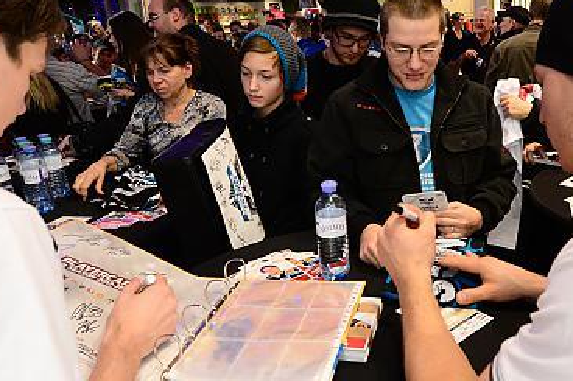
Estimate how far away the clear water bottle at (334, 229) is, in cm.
157.6
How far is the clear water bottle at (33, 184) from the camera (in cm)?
249.2
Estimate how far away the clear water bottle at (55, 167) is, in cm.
262.7
